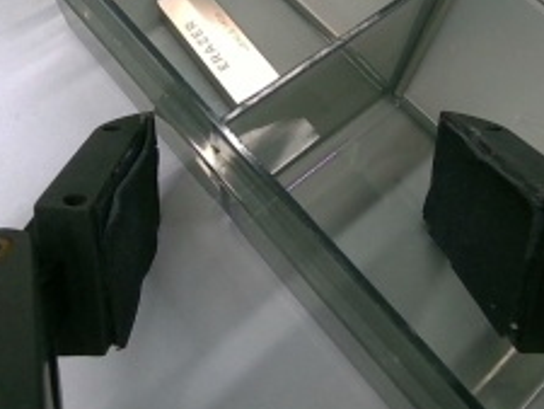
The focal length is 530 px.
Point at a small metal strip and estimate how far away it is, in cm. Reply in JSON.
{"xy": [240, 71], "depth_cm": 11.5}
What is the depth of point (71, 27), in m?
0.126
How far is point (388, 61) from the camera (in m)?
0.100
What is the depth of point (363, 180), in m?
0.111
